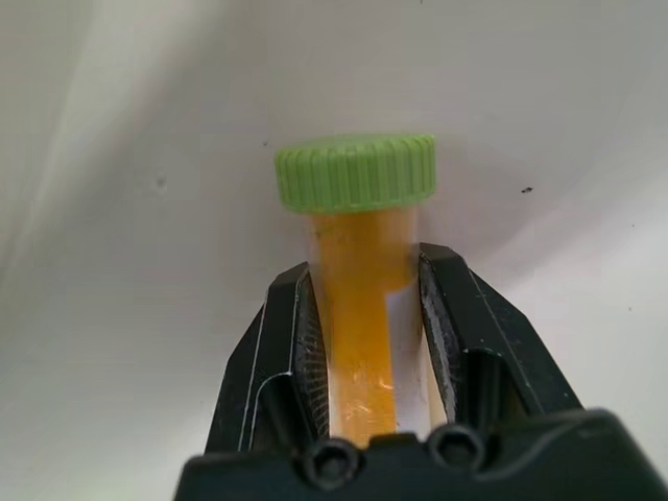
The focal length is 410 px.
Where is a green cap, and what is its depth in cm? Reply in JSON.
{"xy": [358, 172], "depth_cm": 7.5}
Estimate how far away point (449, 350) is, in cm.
7.1
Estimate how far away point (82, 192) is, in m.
0.104
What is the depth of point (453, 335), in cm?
6.8
